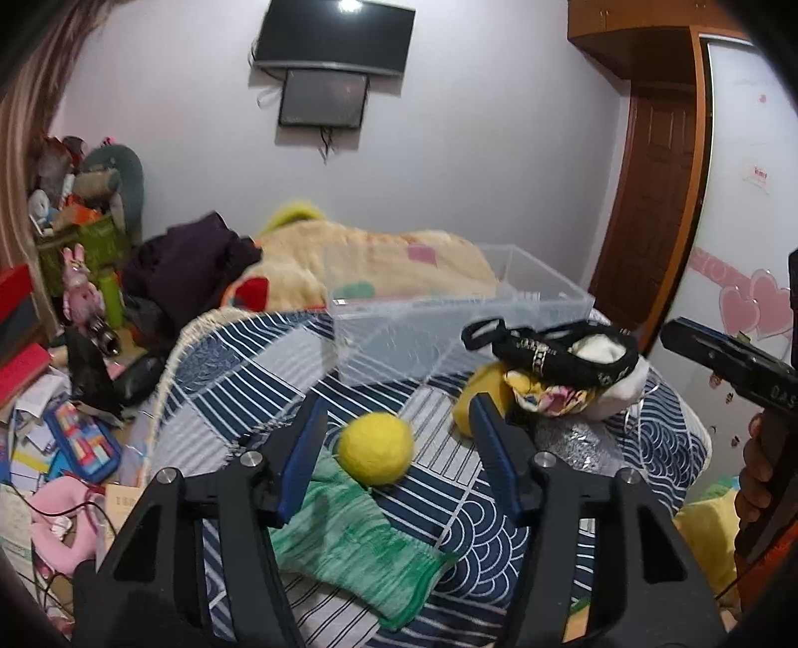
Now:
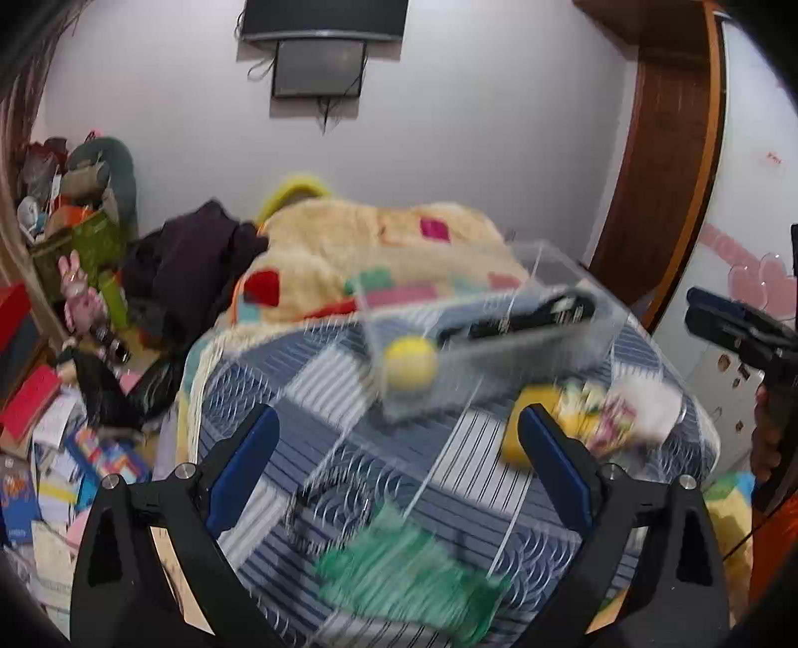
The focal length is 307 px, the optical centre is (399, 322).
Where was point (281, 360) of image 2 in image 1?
[251, 335]
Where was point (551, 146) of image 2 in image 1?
[545, 181]
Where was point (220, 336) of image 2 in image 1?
[202, 319]
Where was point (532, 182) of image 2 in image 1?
[526, 217]
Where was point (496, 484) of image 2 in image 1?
[450, 451]
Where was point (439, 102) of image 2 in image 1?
[436, 137]
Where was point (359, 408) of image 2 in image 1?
[318, 375]
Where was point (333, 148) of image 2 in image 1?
[333, 178]
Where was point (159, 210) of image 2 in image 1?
[164, 221]
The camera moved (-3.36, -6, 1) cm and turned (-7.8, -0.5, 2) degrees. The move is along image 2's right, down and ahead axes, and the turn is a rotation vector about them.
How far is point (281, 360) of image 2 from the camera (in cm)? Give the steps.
Match in image 1: (251, 335)
Lens distortion: too large to triangulate
Depth ≈ 29.0 cm
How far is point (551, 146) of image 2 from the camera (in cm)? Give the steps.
Match in image 1: (545, 181)
Lens distortion: too large to triangulate
Depth ≈ 150.8 cm
